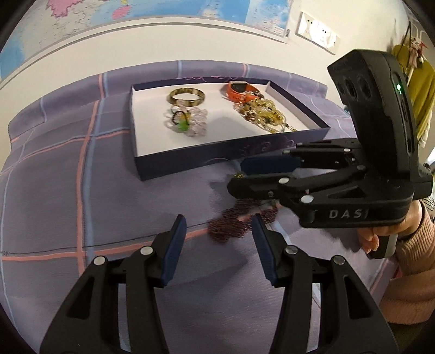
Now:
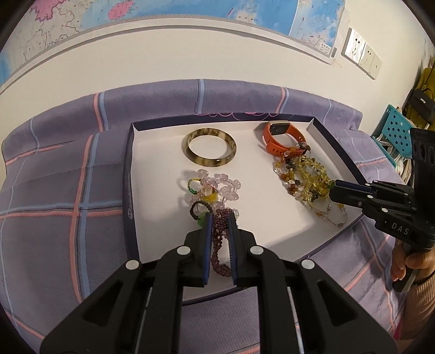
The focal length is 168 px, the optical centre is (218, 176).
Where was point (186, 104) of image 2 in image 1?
[169, 78]
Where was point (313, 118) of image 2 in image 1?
[269, 81]
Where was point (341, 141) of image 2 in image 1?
[299, 100]
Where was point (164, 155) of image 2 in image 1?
[154, 103]
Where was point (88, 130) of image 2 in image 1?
[92, 102]
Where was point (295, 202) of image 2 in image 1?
[251, 124]
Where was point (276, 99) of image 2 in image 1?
[239, 71]
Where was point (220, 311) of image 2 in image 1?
[195, 184]
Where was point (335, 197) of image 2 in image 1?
moved
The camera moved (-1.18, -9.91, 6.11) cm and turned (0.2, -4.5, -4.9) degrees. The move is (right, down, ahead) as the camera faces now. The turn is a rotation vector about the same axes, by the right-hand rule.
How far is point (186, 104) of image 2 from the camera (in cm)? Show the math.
Same point in image 1: (169, 78)
Lens distortion: too large to triangulate
Depth: about 24.8 cm
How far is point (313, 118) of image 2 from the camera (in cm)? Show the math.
Same point in image 1: (269, 81)
Lens distortion: too large to triangulate
Depth: about 25.9 cm
